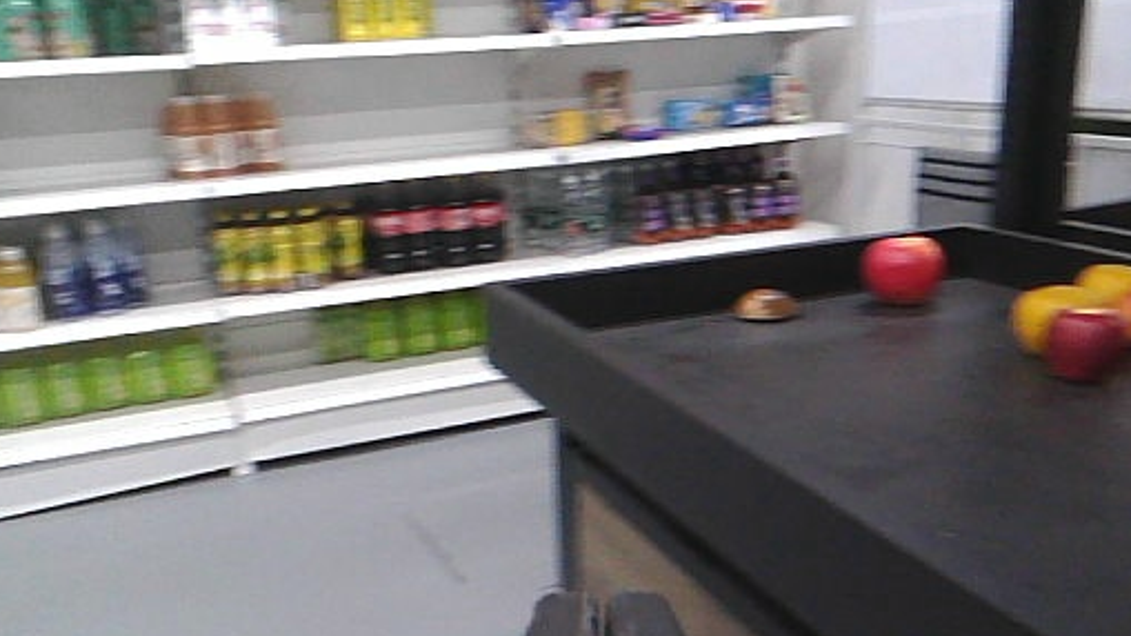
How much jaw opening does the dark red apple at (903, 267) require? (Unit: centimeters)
10.3
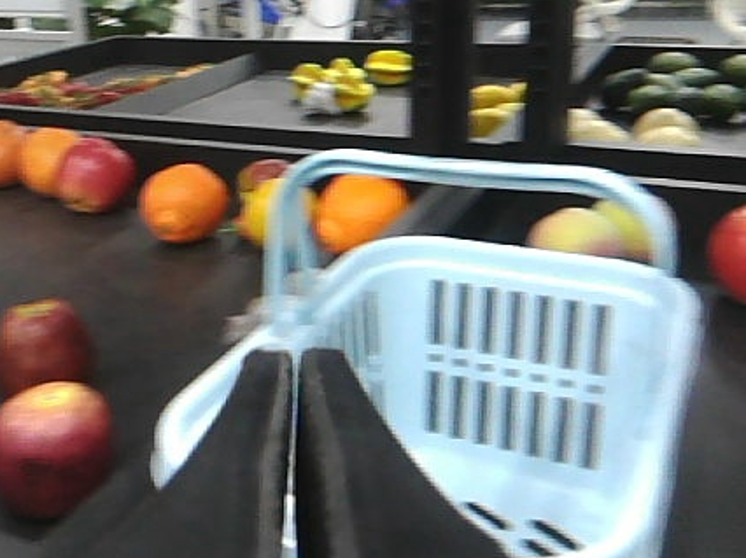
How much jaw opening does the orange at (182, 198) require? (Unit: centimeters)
10.0
